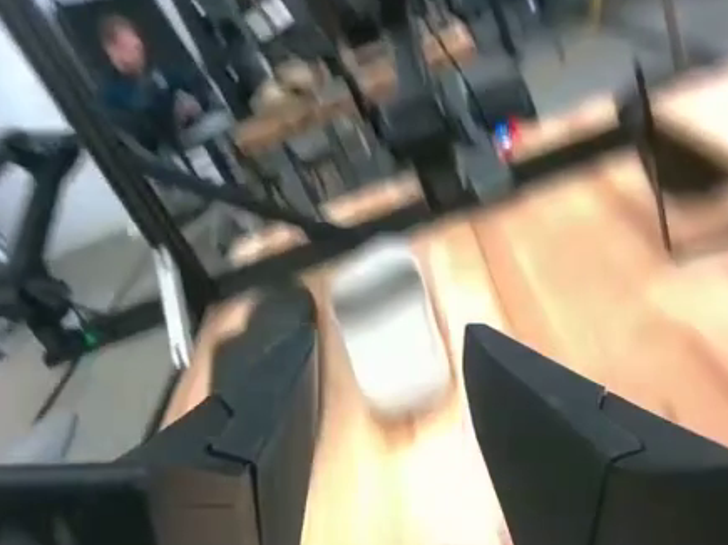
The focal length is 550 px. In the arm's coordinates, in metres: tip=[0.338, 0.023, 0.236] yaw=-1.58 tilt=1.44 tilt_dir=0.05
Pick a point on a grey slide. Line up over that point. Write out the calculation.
Grey slide: pixel (382, 306)
Spot straight below the gripper: below the image
Gap right in the image ≈ -0.085 m
Gap up in the image ≈ 0.372 m
Image right, in the arm's axes = (cos(yaw), sin(yaw)) = (cos(-1.58), sin(-1.58)) = (-0.009, -1.000)
Image up, in the arm's axes = (-sin(yaw), cos(yaw)) = (1.000, -0.009)
Move = gap right · image right + gap up · image up = -0.085 · (-0.009, -1.000) + 0.372 · (1.000, -0.009) = (0.373, 0.082) m
Goal = tip + move = (0.338, 0.023) + (0.373, 0.082) = (0.711, 0.105) m
Distance to move = √(0.373² + 0.082²) = 0.382 m
Lined up to begin with (within 0.02 m)? 0.382 ≥ 0.02, so no
